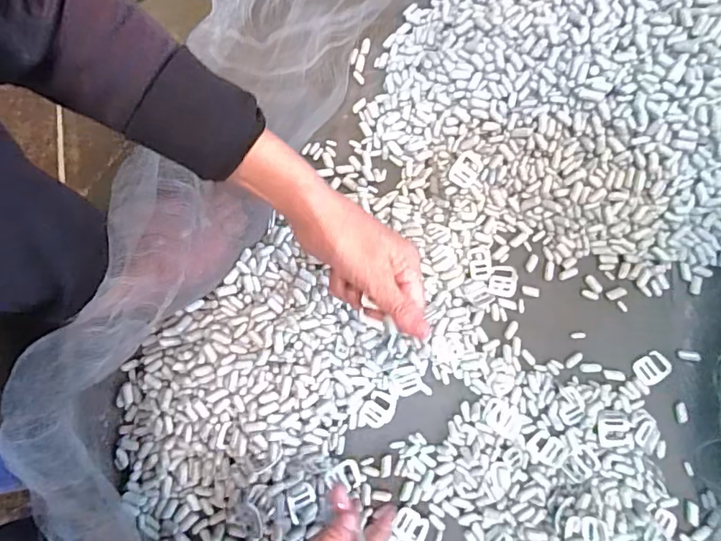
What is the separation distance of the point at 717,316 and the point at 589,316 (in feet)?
0.398

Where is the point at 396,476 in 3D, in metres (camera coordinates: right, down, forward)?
(0.033, 0.191, 0.472)

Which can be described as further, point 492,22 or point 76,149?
point 76,149

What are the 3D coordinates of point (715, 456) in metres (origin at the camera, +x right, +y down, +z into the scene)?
(0.303, 0.159, 0.433)

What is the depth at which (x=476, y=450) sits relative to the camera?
46.6 centimetres

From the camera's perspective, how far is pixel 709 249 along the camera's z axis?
1.647ft

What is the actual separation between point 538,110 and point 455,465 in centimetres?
34.3

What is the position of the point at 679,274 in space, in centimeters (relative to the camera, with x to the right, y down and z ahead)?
(31.9, 0.4, 50.7)

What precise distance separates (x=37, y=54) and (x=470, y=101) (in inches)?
14.48

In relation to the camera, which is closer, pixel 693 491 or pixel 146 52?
pixel 146 52

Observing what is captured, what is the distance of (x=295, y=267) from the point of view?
1.618 feet

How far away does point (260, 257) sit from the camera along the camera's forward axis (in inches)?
19.25

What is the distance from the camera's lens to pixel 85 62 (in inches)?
11.29

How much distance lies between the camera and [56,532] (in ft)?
1.225

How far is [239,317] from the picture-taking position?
47.6 cm

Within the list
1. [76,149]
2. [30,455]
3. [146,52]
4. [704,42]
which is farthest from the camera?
[76,149]

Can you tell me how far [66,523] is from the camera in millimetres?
380

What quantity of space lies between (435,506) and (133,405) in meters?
0.301

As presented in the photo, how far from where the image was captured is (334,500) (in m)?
0.384

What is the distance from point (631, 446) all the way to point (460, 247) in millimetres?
239

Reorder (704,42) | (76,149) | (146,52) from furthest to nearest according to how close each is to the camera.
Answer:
(76,149) > (704,42) > (146,52)

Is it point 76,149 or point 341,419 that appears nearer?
point 341,419

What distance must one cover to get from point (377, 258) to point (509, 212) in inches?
9.09
